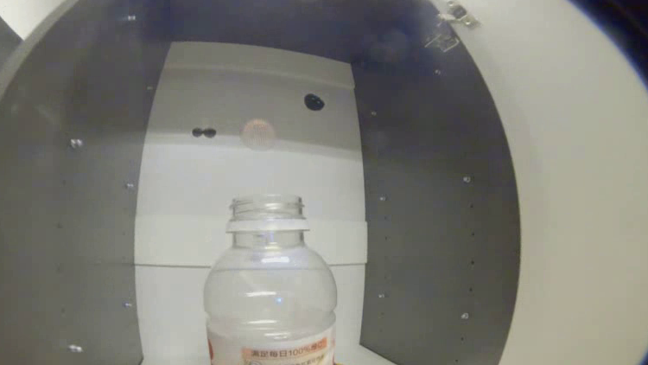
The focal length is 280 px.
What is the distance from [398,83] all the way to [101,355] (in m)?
0.54

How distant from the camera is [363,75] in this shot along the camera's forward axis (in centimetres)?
50.5

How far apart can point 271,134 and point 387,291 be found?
33.3 centimetres

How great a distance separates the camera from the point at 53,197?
113 mm

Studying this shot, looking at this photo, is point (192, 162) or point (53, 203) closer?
point (53, 203)

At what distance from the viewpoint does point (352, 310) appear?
0.42 metres

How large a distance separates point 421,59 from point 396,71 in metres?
0.06

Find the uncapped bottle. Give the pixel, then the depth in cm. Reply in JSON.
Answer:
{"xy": [270, 325], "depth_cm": 8.9}

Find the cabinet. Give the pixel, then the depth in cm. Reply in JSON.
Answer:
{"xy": [60, 256], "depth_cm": 11.5}

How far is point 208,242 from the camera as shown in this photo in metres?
0.35

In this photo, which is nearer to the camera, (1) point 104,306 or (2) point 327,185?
(1) point 104,306

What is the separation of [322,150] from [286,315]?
0.41 metres

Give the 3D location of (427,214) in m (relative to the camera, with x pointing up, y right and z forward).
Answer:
(-0.040, 0.132, 0.332)

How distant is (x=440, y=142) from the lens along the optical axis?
1.058 feet

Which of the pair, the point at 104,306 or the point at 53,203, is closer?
the point at 53,203

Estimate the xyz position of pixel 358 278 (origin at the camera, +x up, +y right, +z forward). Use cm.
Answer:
(-18.0, 6.4, 43.7)

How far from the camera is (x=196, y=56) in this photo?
43.0 cm

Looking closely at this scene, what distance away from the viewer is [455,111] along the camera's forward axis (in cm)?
29.6

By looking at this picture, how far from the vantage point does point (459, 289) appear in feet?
0.85
